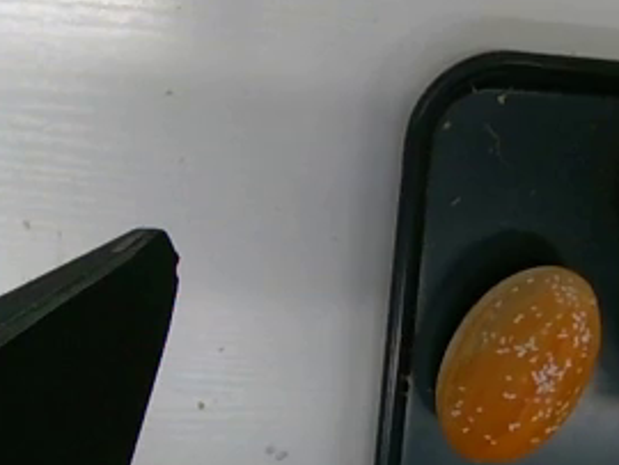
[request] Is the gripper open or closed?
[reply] Can't tell; only one finger is visible.
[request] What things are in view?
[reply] A seeded bun, a dark tray, a white surface and a black gripper finger.
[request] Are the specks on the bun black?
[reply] No, they are white.
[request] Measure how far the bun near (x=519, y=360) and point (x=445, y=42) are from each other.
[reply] 12.5 centimetres
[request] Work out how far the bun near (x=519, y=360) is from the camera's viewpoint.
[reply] 33.8 centimetres
